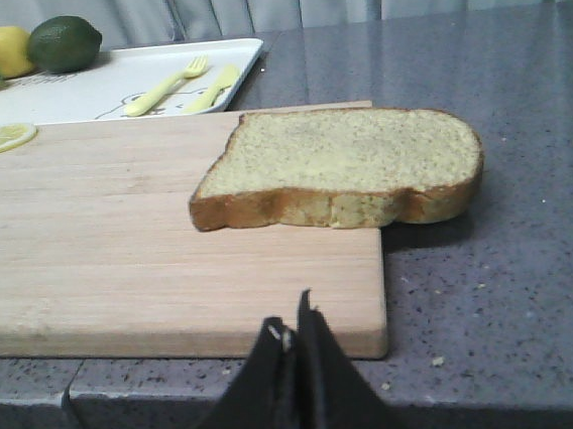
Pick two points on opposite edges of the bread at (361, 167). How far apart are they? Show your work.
Actual size ≈ 13.9 cm
Edge pixels: (209, 170), (483, 166)
Size in pixels = √((483 - 209)² + (170 - 166)²) = 274 px
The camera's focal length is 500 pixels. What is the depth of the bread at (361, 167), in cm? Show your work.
Depth = focal length × actual size / size in pixels = 500 × 13.9 / 274 = 25.4 cm
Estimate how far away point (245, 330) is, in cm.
18.8
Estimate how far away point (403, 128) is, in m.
0.29
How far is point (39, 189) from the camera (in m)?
0.31
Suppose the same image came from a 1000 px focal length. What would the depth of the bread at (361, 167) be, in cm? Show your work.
Depth = focal length × actual size / size in pixels = 1000 × 13.9 / 274 = 50.7 cm
